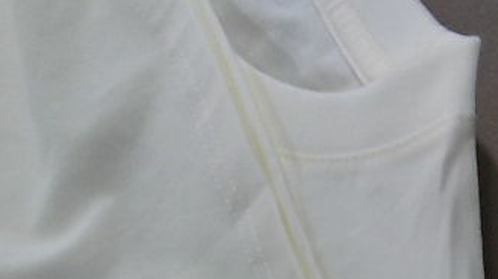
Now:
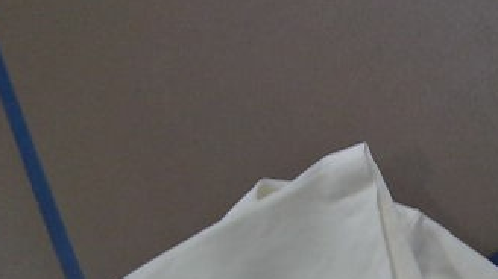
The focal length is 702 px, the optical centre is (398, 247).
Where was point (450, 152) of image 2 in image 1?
out of view
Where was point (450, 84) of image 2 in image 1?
out of view
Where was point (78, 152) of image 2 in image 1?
out of view
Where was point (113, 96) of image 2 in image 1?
out of view
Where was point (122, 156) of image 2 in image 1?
out of view
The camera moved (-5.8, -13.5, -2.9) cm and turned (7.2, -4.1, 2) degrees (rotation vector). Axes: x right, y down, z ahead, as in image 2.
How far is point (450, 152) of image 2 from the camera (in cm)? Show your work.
Match in image 1: out of view, so can't triangulate
Depth ≈ 31.7 cm
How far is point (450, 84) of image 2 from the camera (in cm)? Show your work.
Match in image 1: out of view, so can't triangulate
Depth ≈ 32.6 cm
